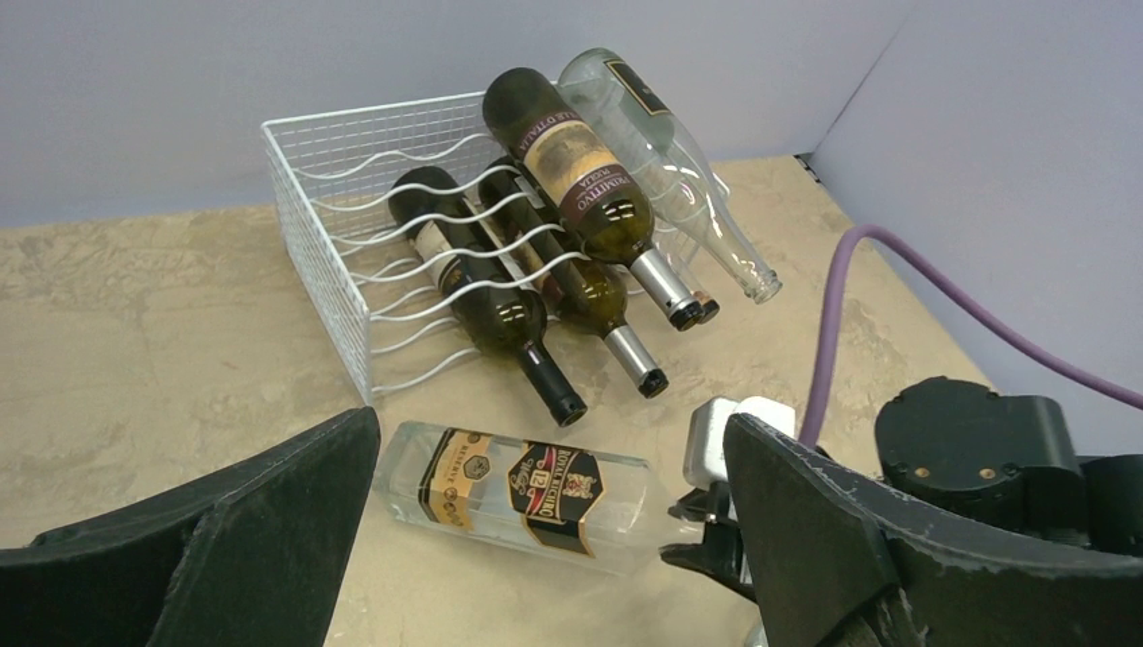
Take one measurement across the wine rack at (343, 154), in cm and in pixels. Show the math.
Real size ≈ 23.9 cm
Opposite edges: (370, 107), (438, 373)
Apparent size = √((438 - 370)² + (373 - 107)²) = 275 px
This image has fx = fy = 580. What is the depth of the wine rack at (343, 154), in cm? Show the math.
Depth = focal length · real size / apparent size = 580 · 23.9 / 275 = 50.4 cm
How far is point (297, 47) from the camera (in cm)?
50.2
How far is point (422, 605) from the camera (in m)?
0.421
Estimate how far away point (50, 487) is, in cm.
40.3
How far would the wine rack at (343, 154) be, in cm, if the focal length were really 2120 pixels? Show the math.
Depth = focal length · real size / apparent size = 2120 · 23.9 / 275 = 184.2 cm
